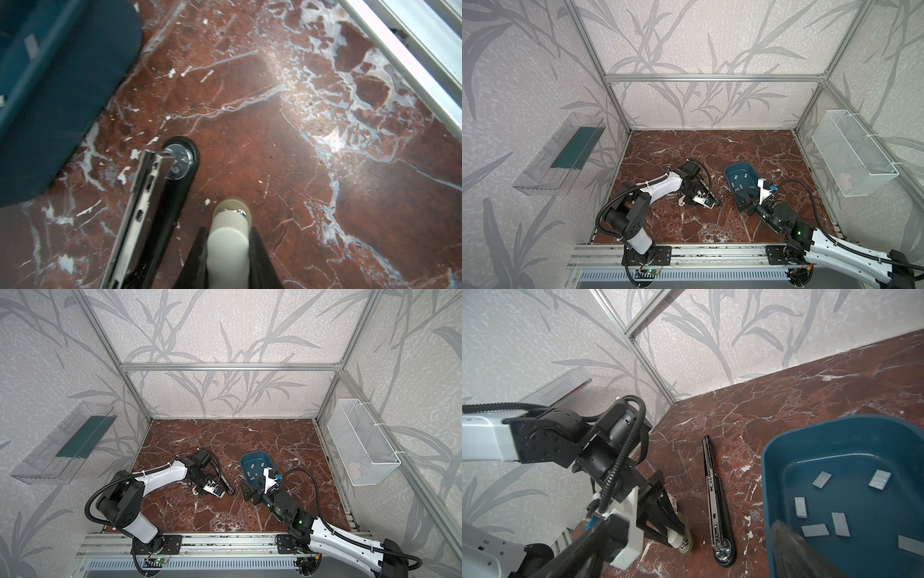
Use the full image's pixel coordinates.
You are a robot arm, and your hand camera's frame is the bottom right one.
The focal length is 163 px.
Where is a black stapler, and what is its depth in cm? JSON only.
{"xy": [723, 514], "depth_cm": 29.0}
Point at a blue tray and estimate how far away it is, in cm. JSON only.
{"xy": [824, 439], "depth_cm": 25.5}
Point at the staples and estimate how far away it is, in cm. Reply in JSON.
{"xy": [840, 524], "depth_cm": 20.2}
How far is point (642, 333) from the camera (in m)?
0.77
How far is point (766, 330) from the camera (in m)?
0.52
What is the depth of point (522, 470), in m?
0.55
